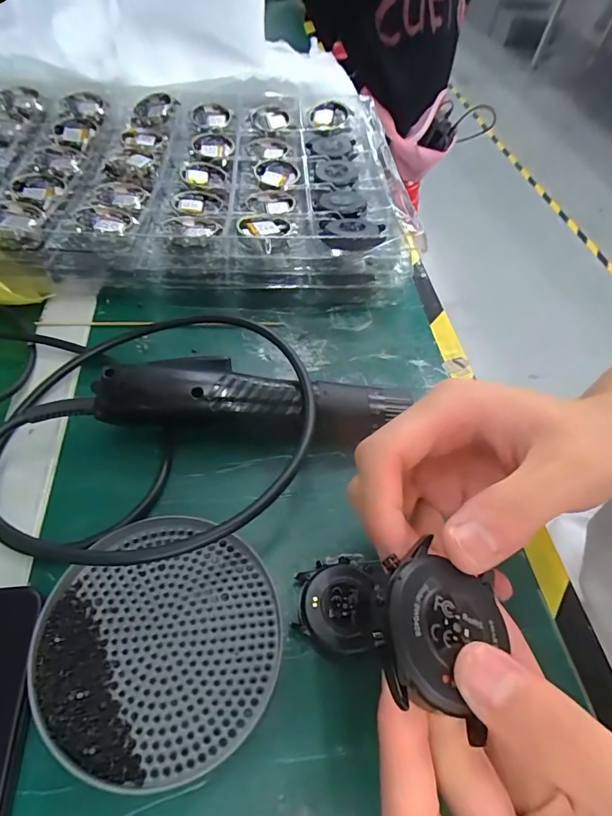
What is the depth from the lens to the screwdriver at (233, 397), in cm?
28.1
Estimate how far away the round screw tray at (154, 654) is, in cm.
21.4
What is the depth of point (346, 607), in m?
0.221
